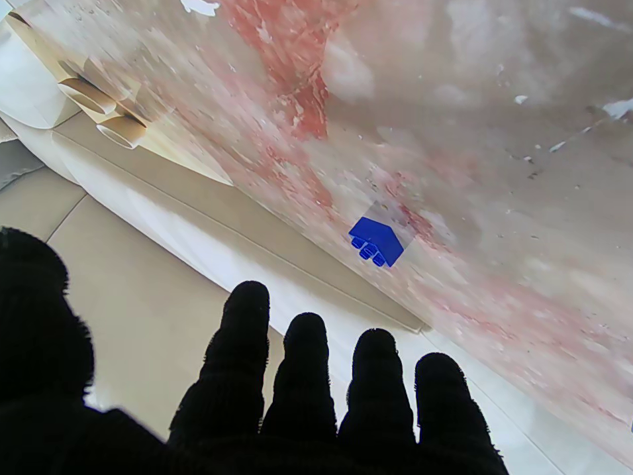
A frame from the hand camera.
Tell me the distance from the camera to point x=553, y=179. I need it in millimeters. A rough figure will do.

142

nearer the camera? point x=60, y=110 or point x=464, y=120

point x=464, y=120

What's the camera's distance to point x=543, y=394, in millimeters? A rough figure will do.

346

